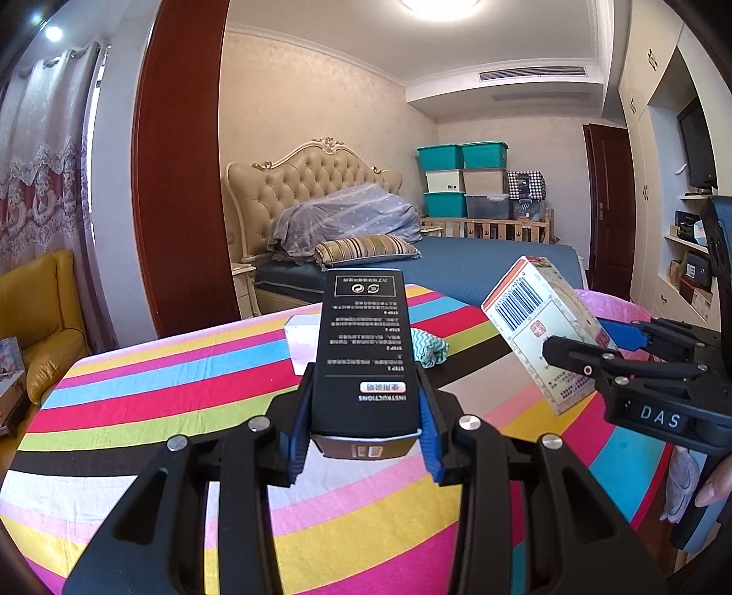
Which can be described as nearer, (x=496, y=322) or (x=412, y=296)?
(x=496, y=322)

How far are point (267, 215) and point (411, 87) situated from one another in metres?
3.004

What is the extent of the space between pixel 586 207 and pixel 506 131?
5.232 feet

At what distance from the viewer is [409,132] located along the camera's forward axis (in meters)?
3.372

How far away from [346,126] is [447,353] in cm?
291.7

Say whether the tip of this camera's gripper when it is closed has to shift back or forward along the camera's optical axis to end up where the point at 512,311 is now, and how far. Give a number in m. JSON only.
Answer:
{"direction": "forward", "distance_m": 0.042}

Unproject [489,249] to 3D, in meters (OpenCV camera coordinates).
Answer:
(0.816, -0.344, 1.729)

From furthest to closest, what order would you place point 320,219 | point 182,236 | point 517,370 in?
point 320,219 > point 182,236 > point 517,370

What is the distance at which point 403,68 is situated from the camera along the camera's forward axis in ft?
8.978

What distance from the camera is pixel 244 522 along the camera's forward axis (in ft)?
0.135

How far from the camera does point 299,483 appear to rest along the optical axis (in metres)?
0.180

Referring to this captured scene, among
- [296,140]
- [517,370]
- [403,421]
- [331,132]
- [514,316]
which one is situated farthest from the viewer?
[331,132]

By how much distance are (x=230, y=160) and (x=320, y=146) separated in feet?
2.814

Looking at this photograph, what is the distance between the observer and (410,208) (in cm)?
230.8

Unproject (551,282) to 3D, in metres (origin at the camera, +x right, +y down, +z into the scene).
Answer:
(0.121, -0.013, 0.155)

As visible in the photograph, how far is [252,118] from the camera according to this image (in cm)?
179.7

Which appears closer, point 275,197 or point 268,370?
point 268,370

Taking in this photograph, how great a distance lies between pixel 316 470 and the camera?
0.192m

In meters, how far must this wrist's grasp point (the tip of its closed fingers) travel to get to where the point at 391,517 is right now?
0.112

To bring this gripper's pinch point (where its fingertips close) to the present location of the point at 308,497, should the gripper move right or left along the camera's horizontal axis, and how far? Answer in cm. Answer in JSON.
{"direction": "left", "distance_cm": 4.2}

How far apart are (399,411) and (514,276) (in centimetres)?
12.5

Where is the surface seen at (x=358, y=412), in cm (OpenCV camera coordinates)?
(-0.3, 3.8, 9.2)

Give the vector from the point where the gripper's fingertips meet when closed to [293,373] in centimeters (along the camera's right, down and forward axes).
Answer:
(-9.0, 5.4, 20.2)

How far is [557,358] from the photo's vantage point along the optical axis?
5.50 inches

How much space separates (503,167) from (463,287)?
8.834ft

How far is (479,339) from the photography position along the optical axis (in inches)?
14.69

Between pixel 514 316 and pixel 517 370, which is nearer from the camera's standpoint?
pixel 514 316
